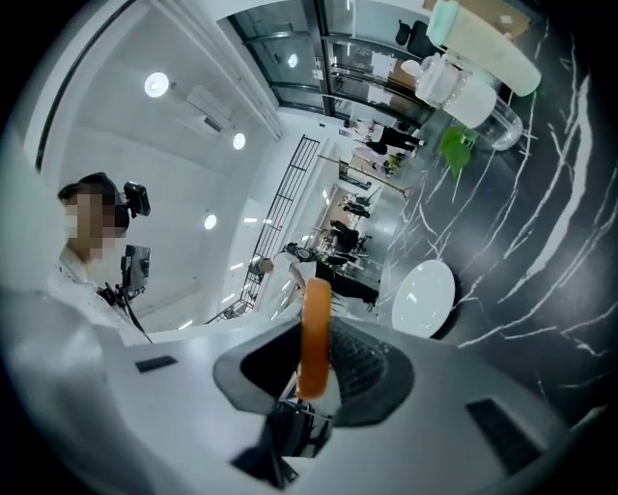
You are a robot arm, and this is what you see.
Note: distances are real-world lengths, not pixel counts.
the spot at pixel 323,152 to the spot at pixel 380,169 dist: 2.22 m
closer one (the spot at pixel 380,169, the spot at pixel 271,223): the spot at pixel 380,169
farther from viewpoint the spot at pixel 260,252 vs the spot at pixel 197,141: the spot at pixel 260,252
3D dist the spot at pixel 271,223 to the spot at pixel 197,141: 3.90 m
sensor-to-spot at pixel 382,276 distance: 0.44 m
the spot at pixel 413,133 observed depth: 2.98 m
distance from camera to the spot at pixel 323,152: 4.95 m
